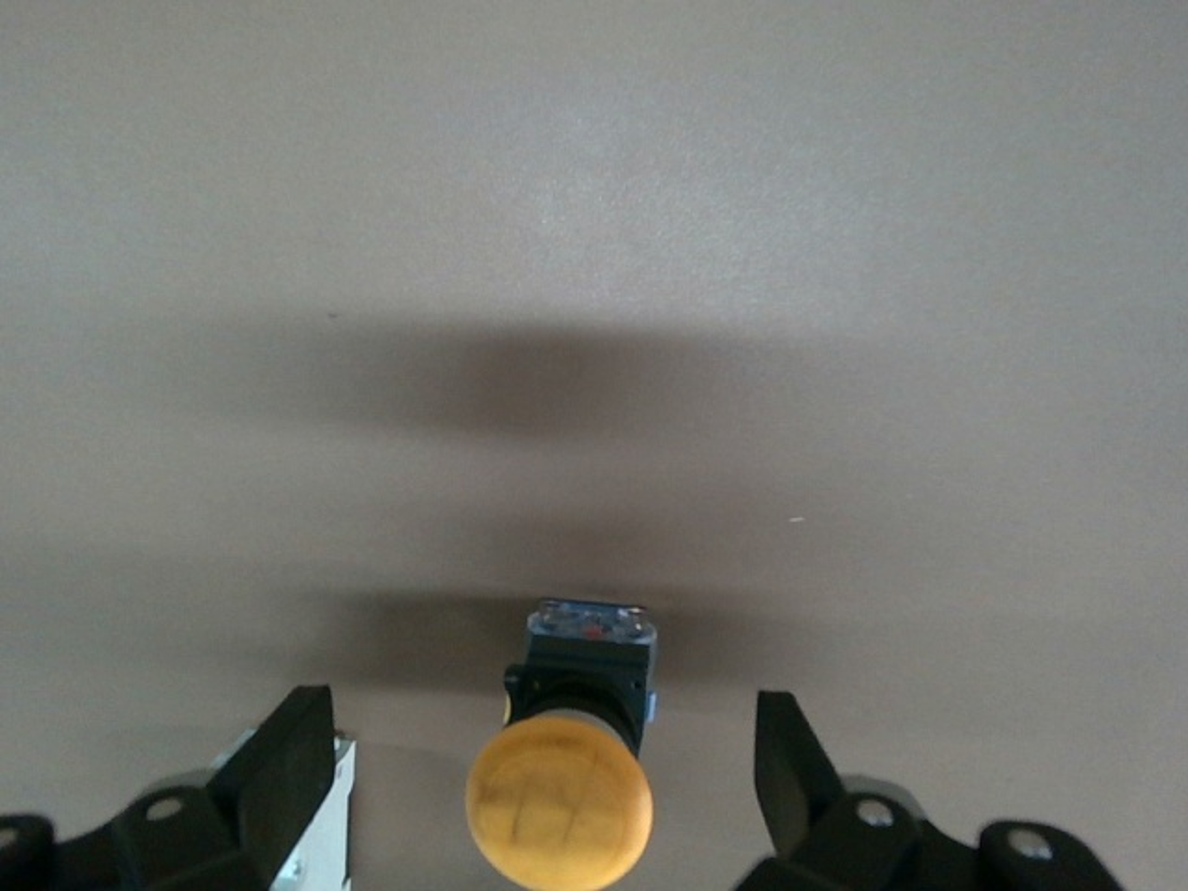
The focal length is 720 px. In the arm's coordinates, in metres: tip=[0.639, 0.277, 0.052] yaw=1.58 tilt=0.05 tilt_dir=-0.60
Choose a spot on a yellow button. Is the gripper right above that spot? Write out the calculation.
Yellow button: pixel (559, 800)
Going straight down, the gripper lands at: (551, 709)
Error right in the image ≈ 0.004 m
Error up in the image ≈ -0.007 m
Image right, in the arm's axes = (cos(yaw), sin(yaw)) = (cos(1.58), sin(1.58)) = (-0.009, 1.000)
Image up, in the arm's axes = (-sin(yaw), cos(yaw)) = (-1.000, -0.009)
Move = error right × image right + error up × image up = 0.004 × (-0.009, 1.000) + (-0.007) × (-1.000, -0.009) = (0.007, 0.004) m
Goal = tip + move = (0.639, 0.277) + (0.007, 0.004) = (0.646, 0.281) m
Length of the move = √(0.007² + 0.004²) = 0.008 m
Lined up (within 0.02 m)? 0.008 < 0.02, so yes
